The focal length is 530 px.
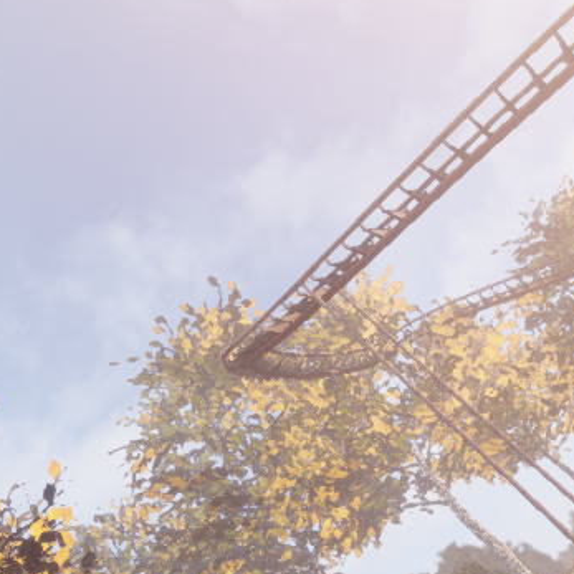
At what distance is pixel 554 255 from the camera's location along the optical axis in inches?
1634

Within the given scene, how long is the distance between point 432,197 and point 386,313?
34.4 metres

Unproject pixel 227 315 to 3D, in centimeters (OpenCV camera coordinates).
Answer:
(-632, 323, 5366)

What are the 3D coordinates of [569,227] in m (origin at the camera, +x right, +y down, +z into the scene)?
(20.13, -3.84, 41.73)

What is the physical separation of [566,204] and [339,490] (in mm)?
27806

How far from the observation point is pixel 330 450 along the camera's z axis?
4213cm

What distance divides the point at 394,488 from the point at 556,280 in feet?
85.2

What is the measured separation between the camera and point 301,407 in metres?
44.5

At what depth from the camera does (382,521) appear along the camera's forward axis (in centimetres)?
4716

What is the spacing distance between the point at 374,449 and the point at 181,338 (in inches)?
877

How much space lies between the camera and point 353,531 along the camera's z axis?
45.4 m

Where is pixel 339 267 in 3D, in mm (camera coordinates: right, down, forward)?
(1865, -573, 20523)

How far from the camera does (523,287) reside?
130 feet

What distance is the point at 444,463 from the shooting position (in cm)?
4759

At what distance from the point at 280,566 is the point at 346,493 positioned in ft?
63.1

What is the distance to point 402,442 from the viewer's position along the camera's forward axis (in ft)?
132

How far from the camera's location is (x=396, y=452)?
1773 inches
